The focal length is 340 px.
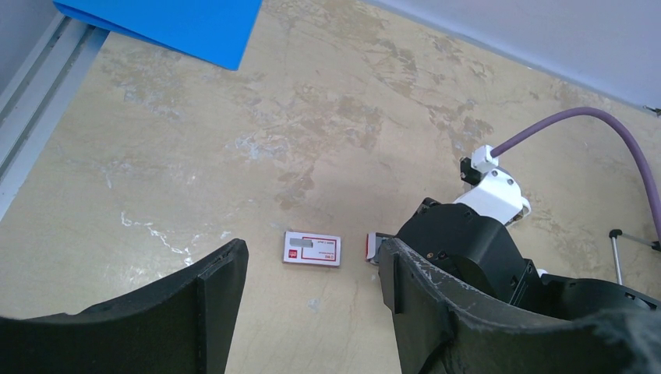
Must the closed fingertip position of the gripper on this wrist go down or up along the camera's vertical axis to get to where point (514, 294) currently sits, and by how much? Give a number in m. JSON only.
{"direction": "down", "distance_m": 0.040}

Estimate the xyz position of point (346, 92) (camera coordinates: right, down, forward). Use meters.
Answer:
(0.017, -0.152, 0.518)

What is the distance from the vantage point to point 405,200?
48.2 centimetres

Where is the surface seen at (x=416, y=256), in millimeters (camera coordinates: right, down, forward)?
(29, 24, 119)

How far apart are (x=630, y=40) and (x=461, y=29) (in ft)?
1.041

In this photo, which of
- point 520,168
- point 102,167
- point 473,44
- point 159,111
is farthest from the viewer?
point 473,44

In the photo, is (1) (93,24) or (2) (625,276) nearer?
(1) (93,24)

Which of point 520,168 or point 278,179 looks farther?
point 520,168

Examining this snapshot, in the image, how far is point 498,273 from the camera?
19.8cm

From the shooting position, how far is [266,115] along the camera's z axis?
1.525 ft

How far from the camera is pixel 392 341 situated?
0.409 meters

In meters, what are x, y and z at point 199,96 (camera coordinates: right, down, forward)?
(-0.183, -0.126, 0.446)

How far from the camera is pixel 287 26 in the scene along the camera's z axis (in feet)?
1.733

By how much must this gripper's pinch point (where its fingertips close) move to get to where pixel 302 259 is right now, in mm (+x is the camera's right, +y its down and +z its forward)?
(-31, 57, 248)

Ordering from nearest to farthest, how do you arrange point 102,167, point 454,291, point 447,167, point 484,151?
1. point 454,291
2. point 484,151
3. point 102,167
4. point 447,167

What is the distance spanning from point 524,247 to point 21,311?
0.626m

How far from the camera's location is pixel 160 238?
37.4cm

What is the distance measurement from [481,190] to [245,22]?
422 millimetres

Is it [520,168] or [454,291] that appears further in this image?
[520,168]

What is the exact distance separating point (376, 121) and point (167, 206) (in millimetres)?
315

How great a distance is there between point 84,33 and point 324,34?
1.108 ft

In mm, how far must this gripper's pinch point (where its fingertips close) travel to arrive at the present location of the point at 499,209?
222

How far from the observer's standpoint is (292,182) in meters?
0.442

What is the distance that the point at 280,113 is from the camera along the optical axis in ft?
1.549

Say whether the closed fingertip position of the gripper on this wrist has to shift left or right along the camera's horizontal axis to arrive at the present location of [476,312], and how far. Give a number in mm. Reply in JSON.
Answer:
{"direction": "right", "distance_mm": 38}

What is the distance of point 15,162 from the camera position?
1.194 feet

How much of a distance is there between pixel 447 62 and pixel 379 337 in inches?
18.98
